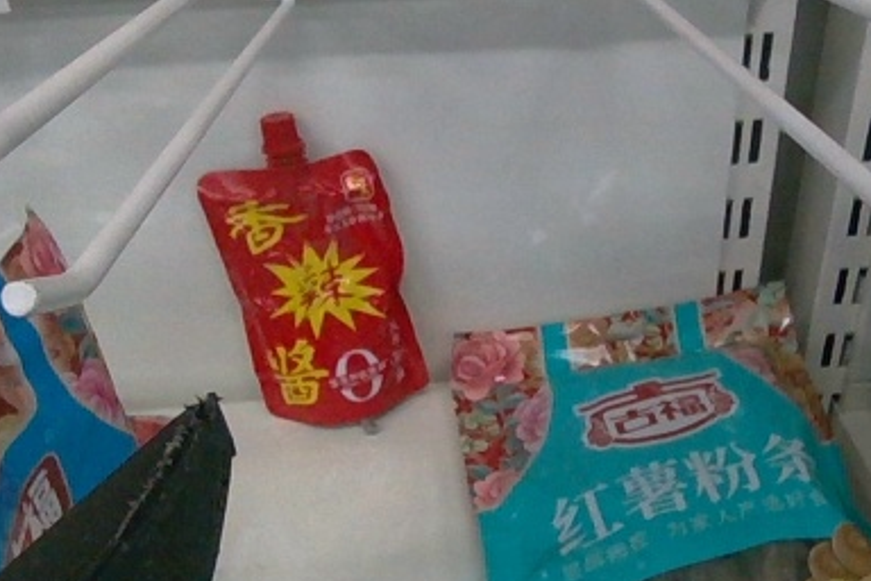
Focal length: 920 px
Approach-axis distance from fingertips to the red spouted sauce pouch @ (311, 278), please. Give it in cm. Estimated 33.0 centimetres.
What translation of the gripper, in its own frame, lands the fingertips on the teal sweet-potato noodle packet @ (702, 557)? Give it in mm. Go 68 millimetres right, 233 millimetres down and 179 millimetres forward.
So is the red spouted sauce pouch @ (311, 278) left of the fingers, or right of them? Left!
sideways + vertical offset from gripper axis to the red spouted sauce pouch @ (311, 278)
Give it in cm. To line the gripper up with the red spouted sauce pouch @ (311, 278) in its own frame, it should move 11.6 centimetres left and 19.4 centimetres down.
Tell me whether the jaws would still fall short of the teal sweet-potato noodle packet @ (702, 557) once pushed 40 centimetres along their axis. No.
